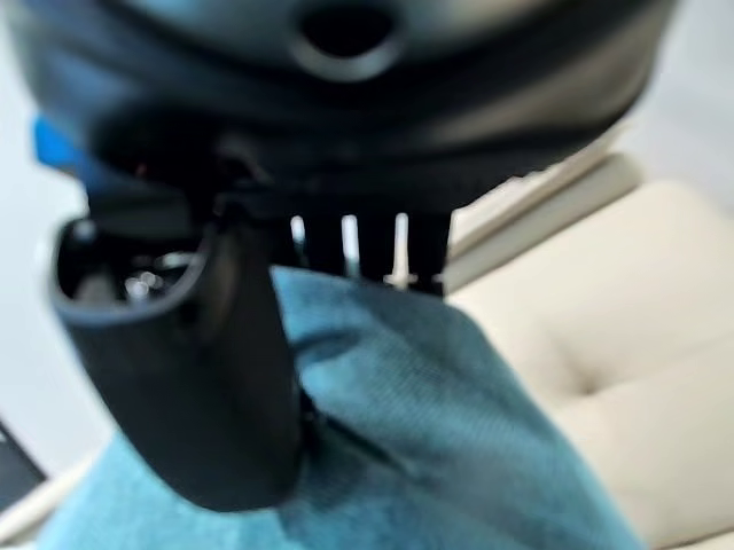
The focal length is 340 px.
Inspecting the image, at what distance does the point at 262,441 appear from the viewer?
7.2 centimetres

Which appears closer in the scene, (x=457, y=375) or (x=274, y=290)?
(x=274, y=290)

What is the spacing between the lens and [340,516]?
89mm

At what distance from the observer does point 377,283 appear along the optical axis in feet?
0.37

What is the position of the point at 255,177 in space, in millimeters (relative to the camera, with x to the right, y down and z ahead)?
(-20, -20, 63)

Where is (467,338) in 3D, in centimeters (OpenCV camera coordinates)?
(3.0, 1.5, 10.2)

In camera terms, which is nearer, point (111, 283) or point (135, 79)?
point (135, 79)

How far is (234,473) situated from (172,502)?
0.03 m

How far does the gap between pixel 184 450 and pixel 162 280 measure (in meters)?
0.03

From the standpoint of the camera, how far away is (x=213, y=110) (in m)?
0.05

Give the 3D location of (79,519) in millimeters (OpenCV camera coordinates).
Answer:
(-75, 61, 90)

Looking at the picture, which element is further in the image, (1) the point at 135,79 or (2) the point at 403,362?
(2) the point at 403,362

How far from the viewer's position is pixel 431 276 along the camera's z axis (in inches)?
4.88

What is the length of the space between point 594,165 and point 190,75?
2.312 ft

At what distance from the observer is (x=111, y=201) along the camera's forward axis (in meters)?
0.06

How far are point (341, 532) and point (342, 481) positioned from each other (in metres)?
0.01

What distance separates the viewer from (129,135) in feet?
0.17

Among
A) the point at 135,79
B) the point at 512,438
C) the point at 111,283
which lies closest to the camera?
the point at 135,79

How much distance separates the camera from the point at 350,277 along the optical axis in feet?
0.37

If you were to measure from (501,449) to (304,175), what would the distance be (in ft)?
0.28

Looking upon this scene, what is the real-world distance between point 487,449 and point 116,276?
0.10 m

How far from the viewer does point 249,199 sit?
7.2 cm

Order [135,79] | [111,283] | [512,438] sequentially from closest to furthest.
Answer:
[135,79]
[111,283]
[512,438]
